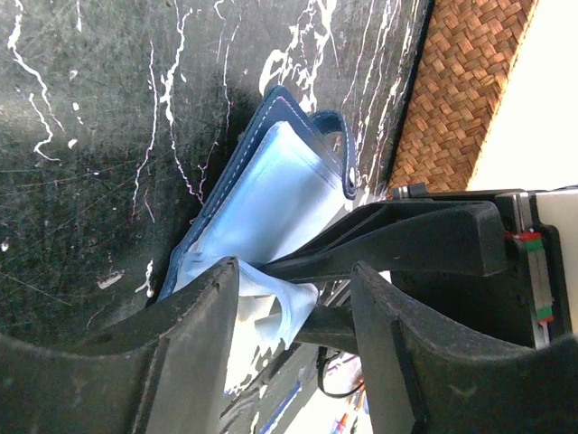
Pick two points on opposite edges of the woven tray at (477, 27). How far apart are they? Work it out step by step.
Actual span ≈ 7.6 cm
Edges: (415, 79), (498, 104)
Apparent span = √((498 - 415)² + (104 - 79)²) = 87 px
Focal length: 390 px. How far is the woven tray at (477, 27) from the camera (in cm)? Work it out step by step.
Depth = focal length · actual span / apparent span = 390 · 7.6 / 87 = 34.1 cm
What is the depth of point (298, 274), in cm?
17.4
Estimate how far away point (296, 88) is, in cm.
18.8
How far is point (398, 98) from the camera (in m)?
0.35
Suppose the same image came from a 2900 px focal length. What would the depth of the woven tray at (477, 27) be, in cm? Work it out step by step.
Depth = focal length · actual span / apparent span = 2900 · 7.6 / 87 = 253.3 cm
